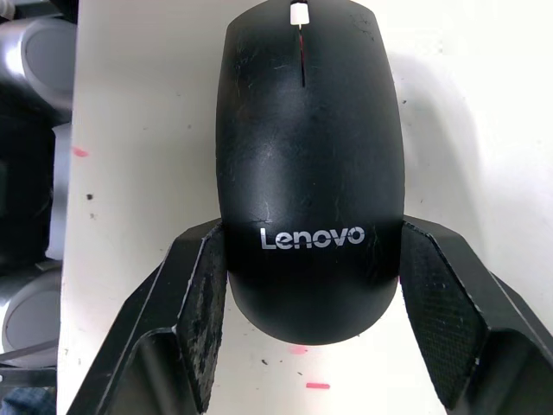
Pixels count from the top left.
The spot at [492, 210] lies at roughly 5.4 inches from the camera.
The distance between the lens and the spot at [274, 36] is 3.6 inches.
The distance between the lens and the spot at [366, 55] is 3.7 inches.
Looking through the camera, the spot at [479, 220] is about 5.4 inches away.
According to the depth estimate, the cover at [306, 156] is 3.3 inches from the camera.
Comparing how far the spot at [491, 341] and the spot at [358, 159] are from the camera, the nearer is the spot at [491, 341].
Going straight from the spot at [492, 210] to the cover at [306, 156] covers 3.8 inches.
